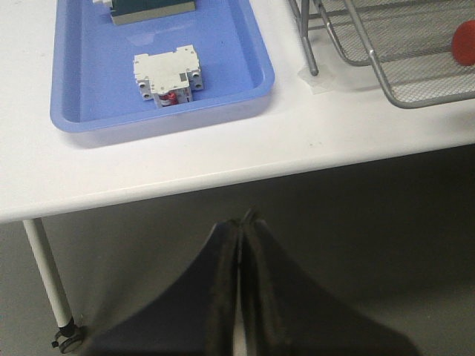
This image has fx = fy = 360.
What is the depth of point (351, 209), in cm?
114.2
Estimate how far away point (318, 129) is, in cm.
42.1
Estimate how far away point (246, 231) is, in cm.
10.8
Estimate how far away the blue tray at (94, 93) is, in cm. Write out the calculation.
Real size: about 26.5 cm
Edges: (53, 66), (271, 66)
Apparent size = 271 - 53 = 218 px
Depth = focal length * real size / apparent size = 360 * 26.5 / 218 = 43.8 cm
